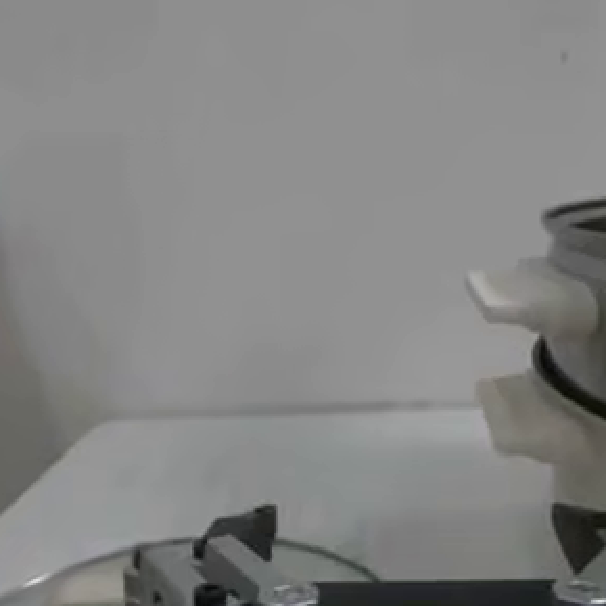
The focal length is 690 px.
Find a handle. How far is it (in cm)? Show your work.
Position in the image: (529, 297)
Opposite edges: (473, 298), (594, 298)
Span in pixels = 594 − 473 = 121 px
Real span ≈ 5.0 cm
Depth = focal length × real span ÷ span in pixels = 690 × 5.0 ÷ 121 = 28.5 cm
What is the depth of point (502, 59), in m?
0.591
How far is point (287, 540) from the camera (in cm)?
47.0
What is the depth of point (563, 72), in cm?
59.3
